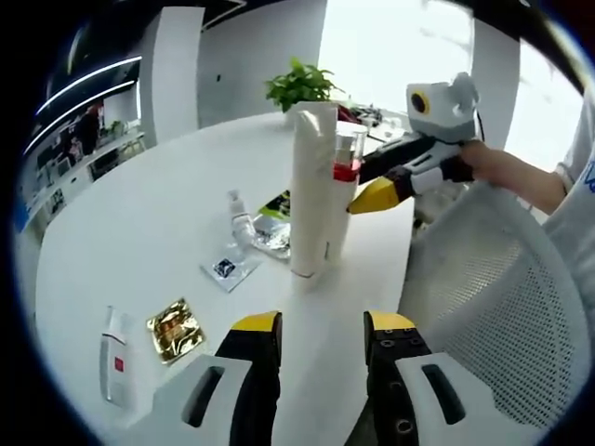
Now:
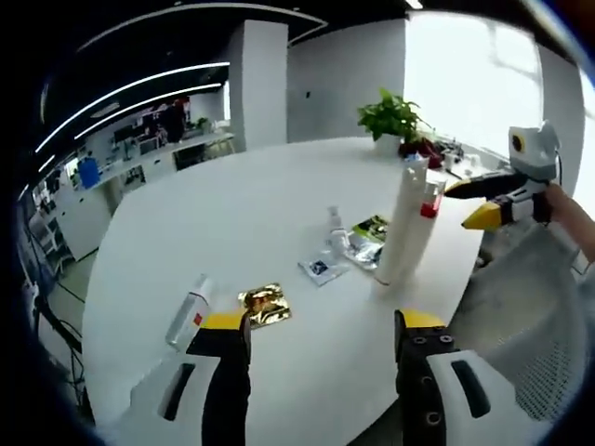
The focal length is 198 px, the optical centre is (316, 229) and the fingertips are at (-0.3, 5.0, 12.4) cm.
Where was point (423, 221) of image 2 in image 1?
[340, 187]
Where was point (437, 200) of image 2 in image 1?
[356, 158]
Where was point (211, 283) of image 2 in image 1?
[119, 316]
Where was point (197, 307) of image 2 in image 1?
[113, 351]
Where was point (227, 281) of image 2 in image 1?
[134, 308]
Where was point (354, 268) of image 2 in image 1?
[267, 260]
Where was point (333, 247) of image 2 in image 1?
[237, 239]
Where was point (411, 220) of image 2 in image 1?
[323, 188]
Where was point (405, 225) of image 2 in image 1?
[316, 196]
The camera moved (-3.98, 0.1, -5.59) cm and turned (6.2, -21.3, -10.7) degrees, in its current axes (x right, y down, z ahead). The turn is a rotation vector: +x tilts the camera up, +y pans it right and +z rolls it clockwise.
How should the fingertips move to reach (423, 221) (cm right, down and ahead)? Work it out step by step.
Same point in image 1: (340, 187)
Lens distortion: too large to triangulate
Depth by eye ≈ 21.2 cm
Right of the camera ≈ 12.8 cm
Down from the camera ≈ -0.9 cm
From the fingertips = (right, down, depth) - fingertips = (12.8, -0.9, 21.2) - (-0.3, 5.0, 12.4) = (13.1, -5.9, 8.8) cm
Would the fingertips close on that exact spot? no
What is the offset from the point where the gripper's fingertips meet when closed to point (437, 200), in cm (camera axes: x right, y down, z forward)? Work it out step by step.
Same point in image 1: (356, 158)
Lens distortion: too large to triangulate
Depth by eye ≈ 20.7 cm
Right of the camera ≈ 14.7 cm
Down from the camera ≈ -3.6 cm
From the fingertips = (right, down, depth) - fingertips = (14.7, -3.6, 20.7) - (-0.3, 5.0, 12.4) = (15.0, -8.6, 8.3) cm
Would the fingertips close on that exact spot? no
